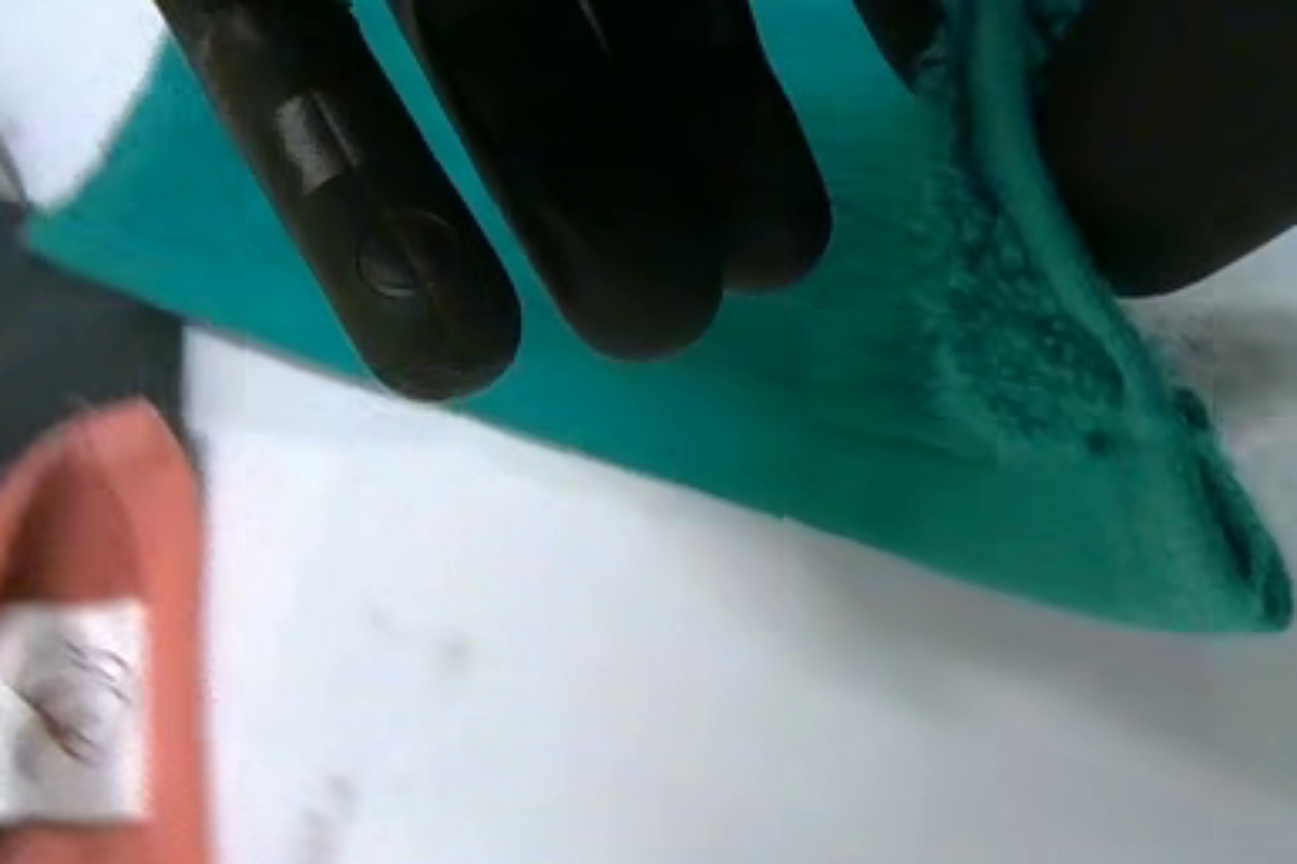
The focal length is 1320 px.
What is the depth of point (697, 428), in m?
0.247
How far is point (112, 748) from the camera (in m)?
0.285
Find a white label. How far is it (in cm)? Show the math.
Pixel: (62, 680)
Opposite edges: (60, 606), (60, 818)
Span in the image = 818 - 606 = 212 px
Physical span ≈ 4.8 cm
Depth = focal length * physical span / span in the image = 1320 * 4.8 / 212 = 29.9 cm
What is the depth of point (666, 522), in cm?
24.6
